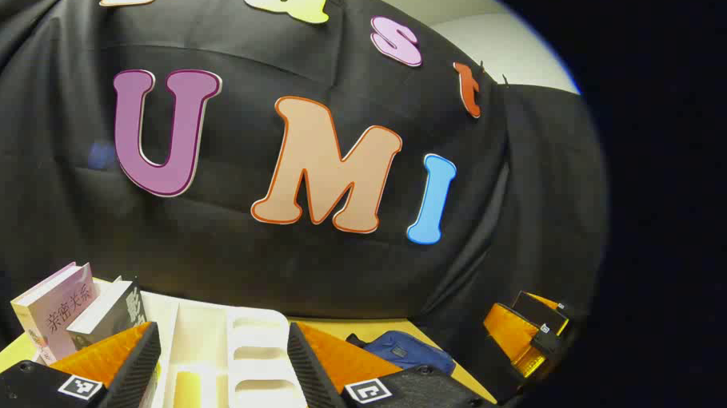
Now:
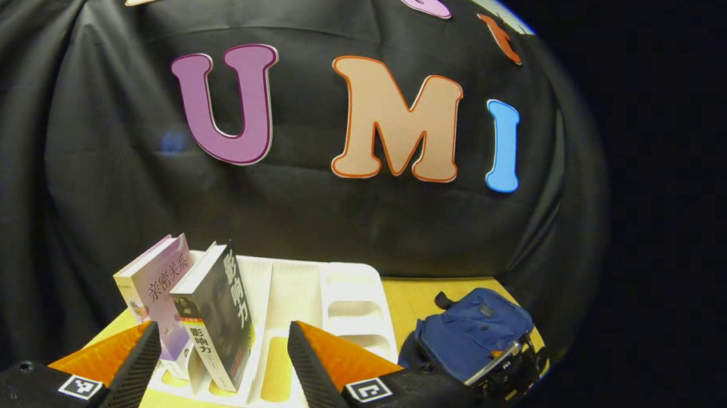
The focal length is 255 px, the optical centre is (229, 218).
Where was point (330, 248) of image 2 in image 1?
[239, 287]
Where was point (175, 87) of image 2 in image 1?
[112, 102]
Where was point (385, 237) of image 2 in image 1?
[296, 281]
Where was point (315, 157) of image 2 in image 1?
[236, 198]
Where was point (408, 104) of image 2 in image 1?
[341, 154]
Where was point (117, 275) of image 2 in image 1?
[14, 302]
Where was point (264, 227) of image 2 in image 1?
[173, 260]
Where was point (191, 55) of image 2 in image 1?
[136, 70]
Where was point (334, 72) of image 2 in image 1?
[275, 111]
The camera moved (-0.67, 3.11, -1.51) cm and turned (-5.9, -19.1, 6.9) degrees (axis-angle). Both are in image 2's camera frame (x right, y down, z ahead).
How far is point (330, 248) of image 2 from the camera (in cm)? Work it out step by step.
Match in image 1: (239, 287)
Lens distortion: too large to triangulate
Estimated depth: about 61.1 cm
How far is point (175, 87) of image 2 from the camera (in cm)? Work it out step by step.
Match in image 1: (112, 102)
Lens distortion: too large to triangulate
Estimated depth: about 53.0 cm
